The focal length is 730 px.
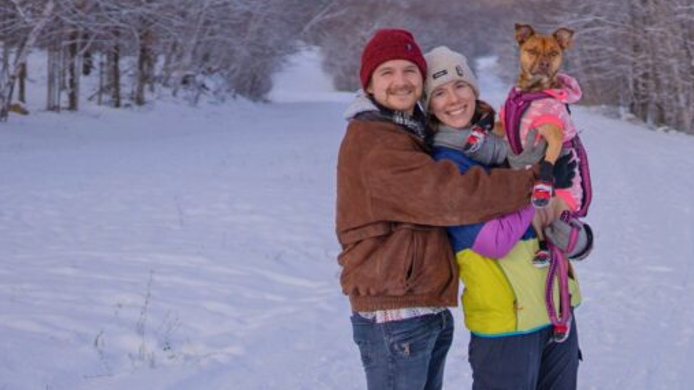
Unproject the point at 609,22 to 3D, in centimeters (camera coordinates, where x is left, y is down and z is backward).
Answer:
(-1084, -710, -2924)

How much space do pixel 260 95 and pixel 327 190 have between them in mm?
32221

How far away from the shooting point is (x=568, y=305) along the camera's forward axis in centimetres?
262

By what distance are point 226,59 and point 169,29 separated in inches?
400

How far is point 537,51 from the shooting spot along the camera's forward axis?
271 centimetres

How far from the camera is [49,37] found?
21.6 metres

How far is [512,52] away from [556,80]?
162 feet

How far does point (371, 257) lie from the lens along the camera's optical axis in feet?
8.31

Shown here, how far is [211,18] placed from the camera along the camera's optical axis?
30.4 meters

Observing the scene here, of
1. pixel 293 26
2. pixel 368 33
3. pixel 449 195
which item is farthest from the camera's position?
pixel 368 33

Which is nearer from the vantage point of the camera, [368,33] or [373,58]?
[373,58]

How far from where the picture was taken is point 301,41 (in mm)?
39171

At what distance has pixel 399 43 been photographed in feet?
8.60

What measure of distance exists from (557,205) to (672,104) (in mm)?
32950

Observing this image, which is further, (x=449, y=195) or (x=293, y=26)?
(x=293, y=26)

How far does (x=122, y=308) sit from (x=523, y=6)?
4227 centimetres

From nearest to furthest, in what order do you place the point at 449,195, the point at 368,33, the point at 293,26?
the point at 449,195 → the point at 293,26 → the point at 368,33

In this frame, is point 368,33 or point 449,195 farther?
point 368,33

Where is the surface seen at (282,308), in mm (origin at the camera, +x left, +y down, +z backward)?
(533, 994, -6502)

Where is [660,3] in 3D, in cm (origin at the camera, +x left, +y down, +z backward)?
(-1177, -720, -2643)

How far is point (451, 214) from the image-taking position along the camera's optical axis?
2353 mm

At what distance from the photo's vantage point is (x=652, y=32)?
27036 millimetres

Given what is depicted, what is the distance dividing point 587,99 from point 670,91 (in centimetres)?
1044
